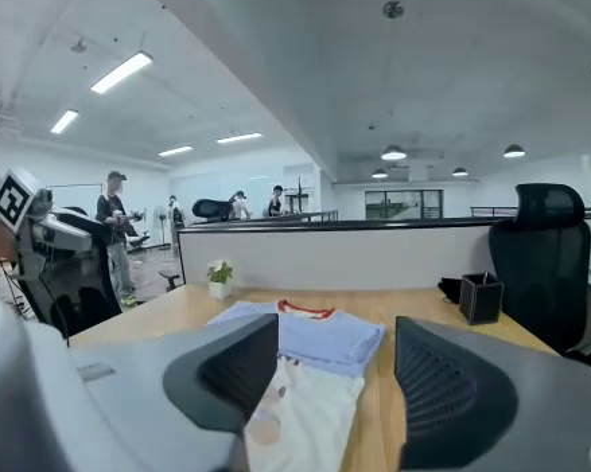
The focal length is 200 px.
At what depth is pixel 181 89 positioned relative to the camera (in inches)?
132.12

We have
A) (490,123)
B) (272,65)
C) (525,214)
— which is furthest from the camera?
(490,123)

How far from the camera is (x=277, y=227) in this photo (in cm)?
80.5

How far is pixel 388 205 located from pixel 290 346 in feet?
19.91

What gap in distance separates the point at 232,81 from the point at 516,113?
652.8 cm

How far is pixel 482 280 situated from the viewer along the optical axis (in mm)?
416

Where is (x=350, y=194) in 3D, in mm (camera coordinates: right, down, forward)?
(1670, -1283, 5977)

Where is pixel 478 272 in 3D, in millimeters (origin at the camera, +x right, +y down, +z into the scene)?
(701, 160, 595)

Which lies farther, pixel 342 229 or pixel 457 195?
pixel 457 195

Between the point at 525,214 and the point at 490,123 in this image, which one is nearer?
the point at 525,214

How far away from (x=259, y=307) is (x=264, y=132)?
5.63 meters

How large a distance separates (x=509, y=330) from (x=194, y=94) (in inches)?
209.90

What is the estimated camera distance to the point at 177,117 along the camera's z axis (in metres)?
4.48

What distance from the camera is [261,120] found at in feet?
16.25

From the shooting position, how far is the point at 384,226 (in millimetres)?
683

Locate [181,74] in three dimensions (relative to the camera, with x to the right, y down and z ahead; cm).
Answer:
(-219.5, -278.6, 289.3)

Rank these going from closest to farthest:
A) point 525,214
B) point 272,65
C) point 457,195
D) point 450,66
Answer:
point 525,214 < point 272,65 < point 450,66 < point 457,195

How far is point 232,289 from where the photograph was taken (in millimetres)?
844

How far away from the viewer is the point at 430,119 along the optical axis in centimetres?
397.3

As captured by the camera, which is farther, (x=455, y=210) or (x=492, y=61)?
(x=455, y=210)

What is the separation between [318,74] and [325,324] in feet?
12.86

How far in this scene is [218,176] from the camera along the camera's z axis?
589.4 cm

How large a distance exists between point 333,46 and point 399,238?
10.621 ft
